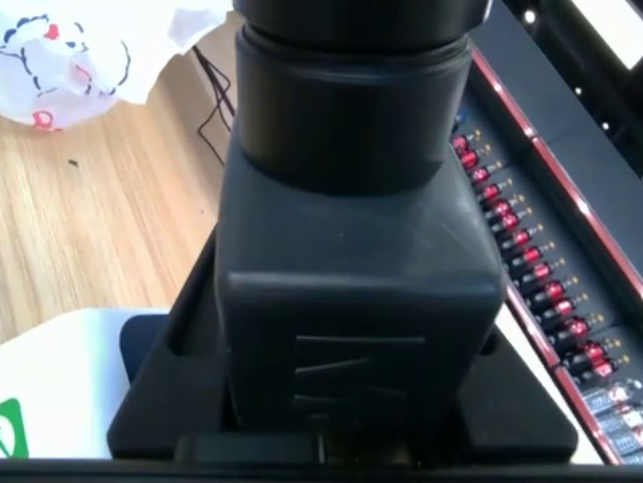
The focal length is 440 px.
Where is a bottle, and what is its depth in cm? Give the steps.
Position in the image: (610, 396)
Opposite edges: (587, 405), (641, 382)
Apparent span = sqrt((641 - 587)**2 + (405 - 382)**2) = 59 px
True span ~ 20.6 cm
Depth = focal length * true span / apparent span = 440 * 20.6 / 59 = 153.6 cm
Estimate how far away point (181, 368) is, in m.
0.08
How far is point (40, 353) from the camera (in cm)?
12.0
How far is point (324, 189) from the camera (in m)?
0.06
